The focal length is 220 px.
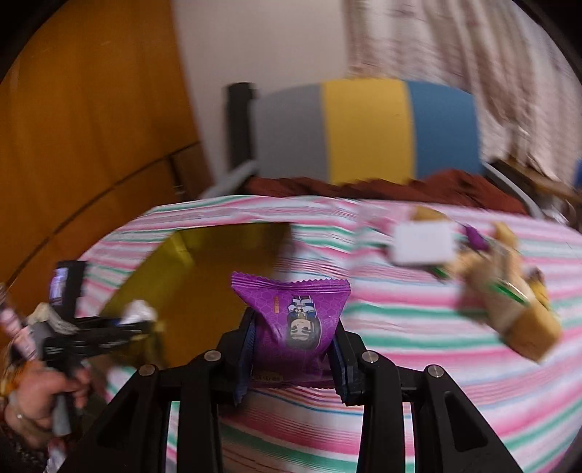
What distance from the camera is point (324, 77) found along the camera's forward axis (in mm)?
920

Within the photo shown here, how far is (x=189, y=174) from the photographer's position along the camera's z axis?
1258mm

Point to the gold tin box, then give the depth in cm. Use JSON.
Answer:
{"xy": [204, 277], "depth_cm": 36.8}

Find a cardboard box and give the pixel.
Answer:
(509, 302)

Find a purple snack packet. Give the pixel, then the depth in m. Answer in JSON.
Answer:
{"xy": [295, 317], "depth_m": 0.093}

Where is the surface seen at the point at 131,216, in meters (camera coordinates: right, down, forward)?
(-0.767, -0.184, 0.879)

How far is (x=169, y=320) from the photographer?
29.7cm

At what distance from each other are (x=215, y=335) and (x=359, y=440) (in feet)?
0.696

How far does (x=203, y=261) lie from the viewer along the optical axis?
15.95 inches

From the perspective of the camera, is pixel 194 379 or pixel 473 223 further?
pixel 473 223

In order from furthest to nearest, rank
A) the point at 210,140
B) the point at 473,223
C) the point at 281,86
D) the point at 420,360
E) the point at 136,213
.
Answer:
the point at 210,140, the point at 281,86, the point at 136,213, the point at 473,223, the point at 420,360

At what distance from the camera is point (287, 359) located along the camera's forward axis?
8.6cm

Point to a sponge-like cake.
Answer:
(535, 333)

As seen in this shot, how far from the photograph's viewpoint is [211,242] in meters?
0.420

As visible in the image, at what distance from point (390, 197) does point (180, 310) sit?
491 millimetres

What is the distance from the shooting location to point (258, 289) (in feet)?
0.343

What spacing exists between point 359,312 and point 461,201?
1.653 feet

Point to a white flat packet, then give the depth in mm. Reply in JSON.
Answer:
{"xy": [422, 244], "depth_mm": 273}

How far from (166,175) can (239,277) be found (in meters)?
1.257

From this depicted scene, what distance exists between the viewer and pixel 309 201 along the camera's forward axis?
20.33 inches

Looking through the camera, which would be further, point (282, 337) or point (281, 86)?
point (281, 86)

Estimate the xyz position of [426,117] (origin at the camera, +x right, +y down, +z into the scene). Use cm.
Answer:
(59.3, -59.2, 69.9)
